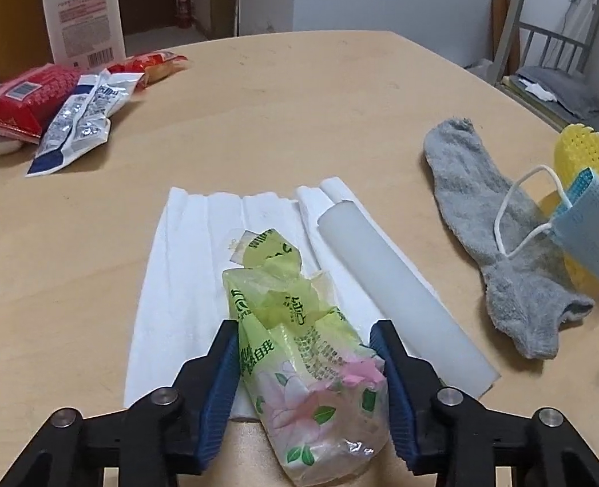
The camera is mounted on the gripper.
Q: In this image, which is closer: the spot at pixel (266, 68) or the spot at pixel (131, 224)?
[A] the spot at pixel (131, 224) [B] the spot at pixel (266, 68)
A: A
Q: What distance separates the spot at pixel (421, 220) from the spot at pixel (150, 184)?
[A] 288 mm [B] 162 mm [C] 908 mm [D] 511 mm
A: B
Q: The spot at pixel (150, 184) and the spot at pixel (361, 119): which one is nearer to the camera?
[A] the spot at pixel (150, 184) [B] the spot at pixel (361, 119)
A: A
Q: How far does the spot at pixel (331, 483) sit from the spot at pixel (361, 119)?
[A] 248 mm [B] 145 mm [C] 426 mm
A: A
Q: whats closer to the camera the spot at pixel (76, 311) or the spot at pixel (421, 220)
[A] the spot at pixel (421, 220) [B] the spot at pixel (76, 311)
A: B
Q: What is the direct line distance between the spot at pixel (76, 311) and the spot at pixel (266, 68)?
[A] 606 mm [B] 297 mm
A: B
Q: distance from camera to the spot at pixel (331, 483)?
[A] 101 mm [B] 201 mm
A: A
